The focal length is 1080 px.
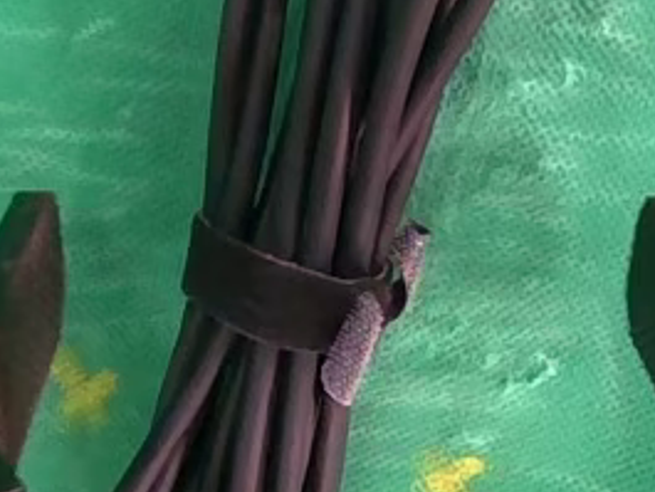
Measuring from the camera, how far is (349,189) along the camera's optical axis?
0.474 feet

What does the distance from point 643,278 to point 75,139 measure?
8.7cm

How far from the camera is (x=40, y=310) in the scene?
143 millimetres

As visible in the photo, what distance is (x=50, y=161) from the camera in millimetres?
167

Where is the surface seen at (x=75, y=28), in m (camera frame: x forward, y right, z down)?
(0.160, -0.038, -0.033)

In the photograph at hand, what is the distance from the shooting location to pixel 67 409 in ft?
0.59

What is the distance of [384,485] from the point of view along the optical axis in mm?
181

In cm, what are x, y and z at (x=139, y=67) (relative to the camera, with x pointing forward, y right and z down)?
(16.2, -2.9, -2.7)

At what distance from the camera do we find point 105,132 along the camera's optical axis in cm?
16.5

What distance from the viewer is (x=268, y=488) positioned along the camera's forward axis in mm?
161

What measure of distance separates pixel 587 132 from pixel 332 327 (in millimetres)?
51

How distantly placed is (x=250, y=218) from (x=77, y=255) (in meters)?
0.04

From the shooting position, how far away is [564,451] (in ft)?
0.59

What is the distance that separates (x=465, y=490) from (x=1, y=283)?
0.288 ft

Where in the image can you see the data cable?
(352, 144)
